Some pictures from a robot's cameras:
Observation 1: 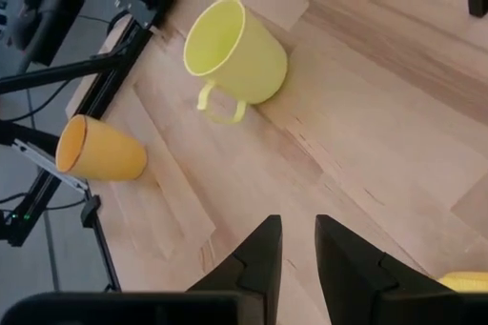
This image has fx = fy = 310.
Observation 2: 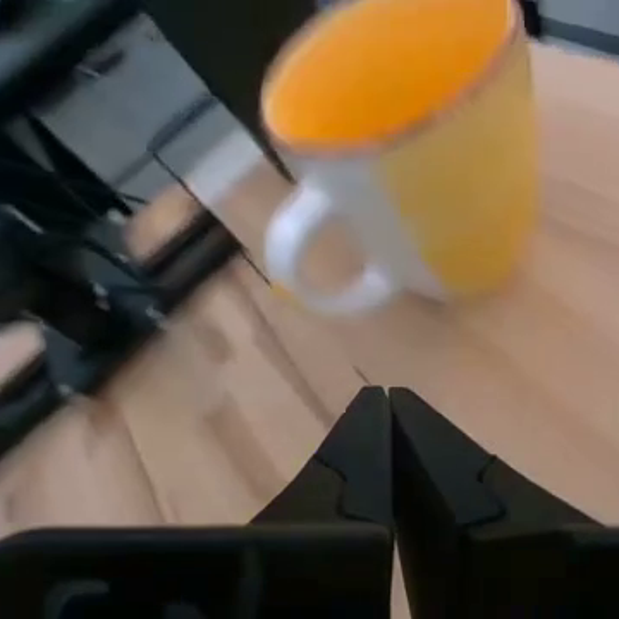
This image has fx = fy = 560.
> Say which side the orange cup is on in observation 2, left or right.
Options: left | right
right
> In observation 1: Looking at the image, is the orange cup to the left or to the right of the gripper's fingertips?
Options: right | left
left
